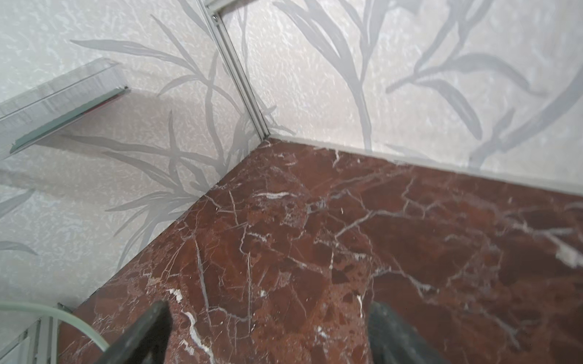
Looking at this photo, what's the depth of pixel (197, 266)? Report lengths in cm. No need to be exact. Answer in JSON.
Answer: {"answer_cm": 51}
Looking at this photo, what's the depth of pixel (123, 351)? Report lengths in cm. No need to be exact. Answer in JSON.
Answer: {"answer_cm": 7}
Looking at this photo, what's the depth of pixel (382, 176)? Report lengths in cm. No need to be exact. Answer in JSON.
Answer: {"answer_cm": 52}
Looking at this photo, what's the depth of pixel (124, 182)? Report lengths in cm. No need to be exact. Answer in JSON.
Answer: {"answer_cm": 62}
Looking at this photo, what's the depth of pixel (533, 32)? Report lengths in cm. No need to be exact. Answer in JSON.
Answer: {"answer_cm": 33}
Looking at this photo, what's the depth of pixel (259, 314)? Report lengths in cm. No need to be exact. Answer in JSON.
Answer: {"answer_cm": 39}
